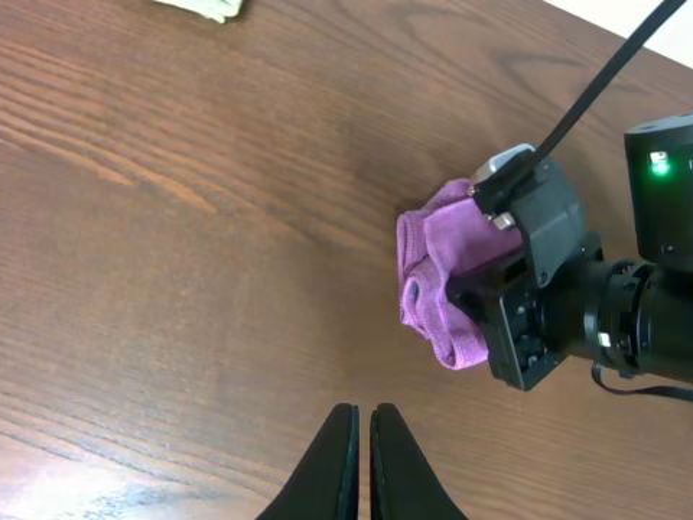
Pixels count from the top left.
> With 4 in more along my pointing direction, would I still be short of the cloth at [449, 240]? True or false?
true
> To get my fingers lined up with the cloth at [449, 240], which way and how far do I move sideways?
right: 2.6 in
